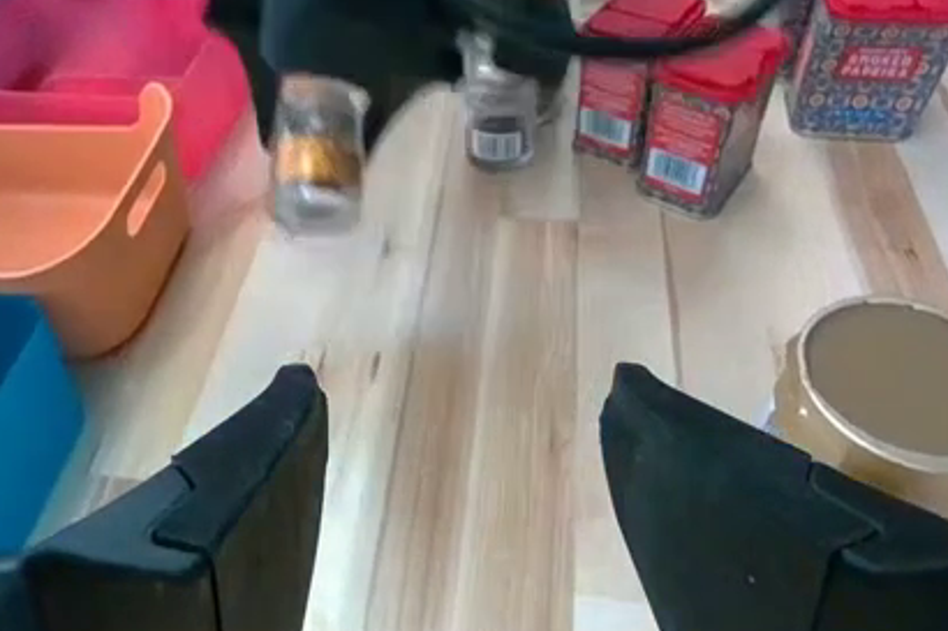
Query: Horizontally in the image, which side of the gripper is the red pack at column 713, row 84 on?
Result: right
Query: Would a straight-line move of 1 meter from the gripper's fingertips be too short to reach the orange tray at column 33, row 211?
Result: no
Query: To get to the red pack, does the orange tray at column 33, row 211 need to travel up or down in the frame?
Result: up
Query: Would the fingertips overshoot the red pack if the gripper advanced 0.1 meters?
Result: no
